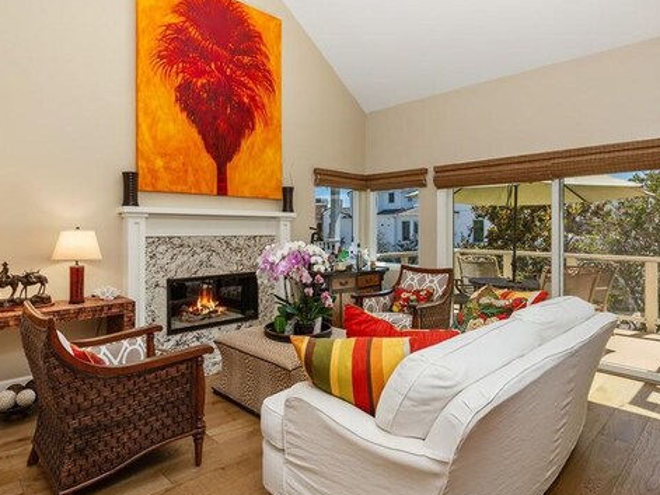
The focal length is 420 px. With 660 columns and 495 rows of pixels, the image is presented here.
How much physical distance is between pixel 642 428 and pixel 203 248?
3.59 metres

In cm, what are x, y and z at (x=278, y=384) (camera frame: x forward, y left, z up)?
(278, 35, -89)

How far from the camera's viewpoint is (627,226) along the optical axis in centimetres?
404

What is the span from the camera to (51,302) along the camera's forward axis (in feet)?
9.78

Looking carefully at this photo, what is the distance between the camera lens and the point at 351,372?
5.39 feet

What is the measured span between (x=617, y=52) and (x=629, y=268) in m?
1.90

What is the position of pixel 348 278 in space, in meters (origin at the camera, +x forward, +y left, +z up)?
(4.81, -0.19, -0.34)

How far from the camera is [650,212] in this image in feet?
12.8

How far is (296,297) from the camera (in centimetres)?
379

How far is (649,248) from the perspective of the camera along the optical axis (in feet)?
13.0

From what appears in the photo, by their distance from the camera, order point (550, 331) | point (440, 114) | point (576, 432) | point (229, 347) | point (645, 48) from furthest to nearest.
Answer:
point (440, 114) > point (645, 48) > point (229, 347) > point (576, 432) > point (550, 331)

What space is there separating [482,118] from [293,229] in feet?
7.83

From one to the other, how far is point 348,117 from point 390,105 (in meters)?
0.55

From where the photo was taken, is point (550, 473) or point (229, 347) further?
point (229, 347)

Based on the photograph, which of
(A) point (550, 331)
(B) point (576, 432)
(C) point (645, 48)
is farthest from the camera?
(C) point (645, 48)

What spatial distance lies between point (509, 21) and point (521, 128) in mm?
1012

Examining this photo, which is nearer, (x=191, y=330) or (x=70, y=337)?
(x=70, y=337)

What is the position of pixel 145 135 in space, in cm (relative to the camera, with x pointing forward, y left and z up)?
(353, 162, 98)

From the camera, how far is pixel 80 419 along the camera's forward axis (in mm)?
1853

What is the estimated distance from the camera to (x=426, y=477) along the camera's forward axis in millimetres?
1389

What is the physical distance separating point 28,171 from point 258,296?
92.7 inches

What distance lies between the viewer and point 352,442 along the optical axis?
5.08ft
